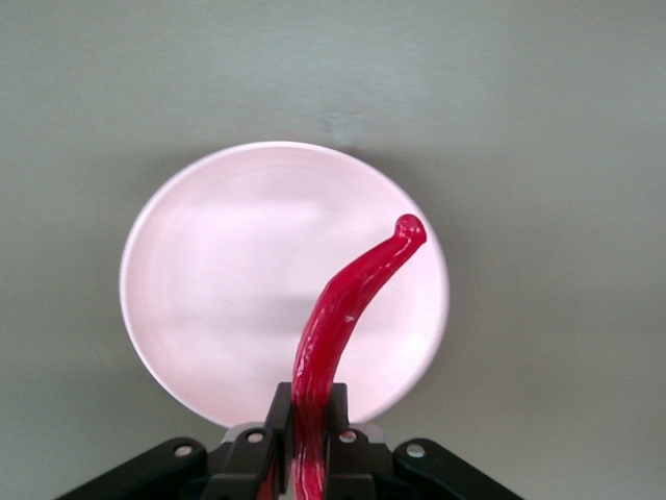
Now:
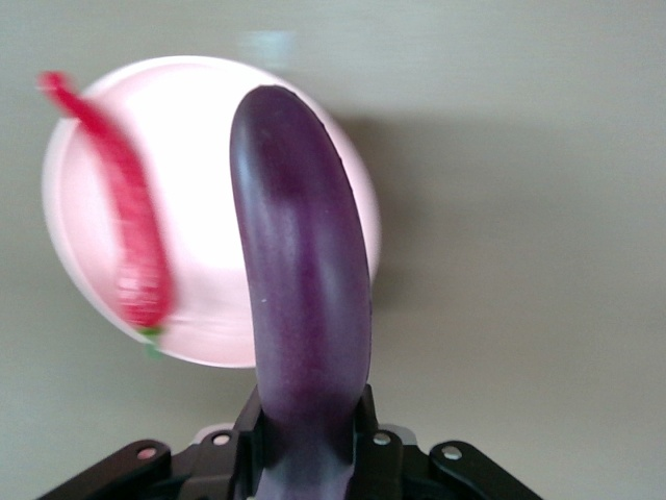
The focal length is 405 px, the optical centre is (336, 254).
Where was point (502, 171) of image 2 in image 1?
[550, 232]
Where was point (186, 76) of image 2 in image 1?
[265, 158]
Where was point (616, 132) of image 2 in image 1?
[645, 195]
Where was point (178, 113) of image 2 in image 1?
[251, 191]
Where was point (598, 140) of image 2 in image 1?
[631, 201]
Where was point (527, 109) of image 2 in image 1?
[570, 178]
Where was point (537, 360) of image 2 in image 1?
[583, 402]
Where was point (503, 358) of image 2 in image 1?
[552, 403]
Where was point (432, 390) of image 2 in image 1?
[486, 439]
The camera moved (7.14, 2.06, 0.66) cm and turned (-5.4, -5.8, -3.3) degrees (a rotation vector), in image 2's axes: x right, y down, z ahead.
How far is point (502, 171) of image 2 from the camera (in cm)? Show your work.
Match in image 1: (550, 232)
Lens distortion: small
With the camera's turn undone = (550, 232) rotated by (5.4, 5.8, 3.3) degrees = (610, 205)
Disparity in x = 610 - 502 = 108 px
Pixels from centre = 610 - 336 = 274 px
Depth = (focal length * move right - pixels from centre * move ahead) / disparity = (405 * 7.14 - 274 * 0.66) / 108 = (2891.7 - 180.84) / 108 = 2710.86 / 108 = 25.1 cm
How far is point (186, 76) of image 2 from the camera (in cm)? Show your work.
Match in image 1: (265, 158)
Lens distortion: small
With the camera's turn undone = (265, 158) rotated by (5.4, 5.8, 3.3) degrees = (312, 115)
Disparity in x = 312 - 186 = 126 px
Pixels from centre = 312 - 336 = -24 px
Depth = (focal length * move right - pixels from centre * move ahead) / disparity = (405 * 7.14 - (-24) * 0.66) / 126 = (2891.7 - (-15.84)) / 126 = 2907.54 / 126 = 23.1 cm
